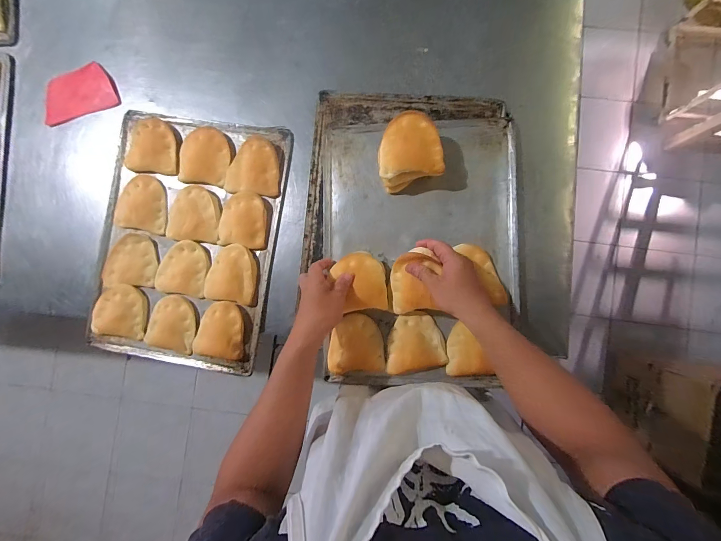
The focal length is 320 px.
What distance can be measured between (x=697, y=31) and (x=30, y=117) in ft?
7.068

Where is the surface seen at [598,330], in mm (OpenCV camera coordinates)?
(988, 249, 1345)

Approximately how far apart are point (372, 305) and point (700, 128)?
1531 millimetres

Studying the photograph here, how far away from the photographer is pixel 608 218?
134.2cm

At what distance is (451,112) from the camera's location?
0.569 m

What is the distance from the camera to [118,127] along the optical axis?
62.0 centimetres

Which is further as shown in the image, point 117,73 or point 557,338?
point 117,73

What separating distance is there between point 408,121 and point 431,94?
0.120m

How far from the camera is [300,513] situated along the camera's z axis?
0.858 feet

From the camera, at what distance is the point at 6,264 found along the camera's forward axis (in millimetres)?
633

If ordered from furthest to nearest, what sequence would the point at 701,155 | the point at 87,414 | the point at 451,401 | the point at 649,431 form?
the point at 87,414
the point at 701,155
the point at 649,431
the point at 451,401

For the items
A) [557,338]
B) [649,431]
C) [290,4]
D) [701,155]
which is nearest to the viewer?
[557,338]

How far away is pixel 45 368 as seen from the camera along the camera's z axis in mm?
1317

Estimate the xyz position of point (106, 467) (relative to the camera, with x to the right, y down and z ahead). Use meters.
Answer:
(-1.152, 0.892, 1.467)

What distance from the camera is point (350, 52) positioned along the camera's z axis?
0.602m

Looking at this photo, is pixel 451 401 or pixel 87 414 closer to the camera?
pixel 451 401

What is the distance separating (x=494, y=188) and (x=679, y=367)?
40.11 inches

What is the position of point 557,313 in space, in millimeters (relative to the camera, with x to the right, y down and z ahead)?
(330, 71, 542)

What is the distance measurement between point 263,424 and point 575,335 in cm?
141.7

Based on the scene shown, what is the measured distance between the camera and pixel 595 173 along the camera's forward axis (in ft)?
4.427

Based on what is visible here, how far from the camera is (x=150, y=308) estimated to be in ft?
1.995

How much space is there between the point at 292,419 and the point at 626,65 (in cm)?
191.4

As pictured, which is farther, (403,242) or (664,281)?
(664,281)
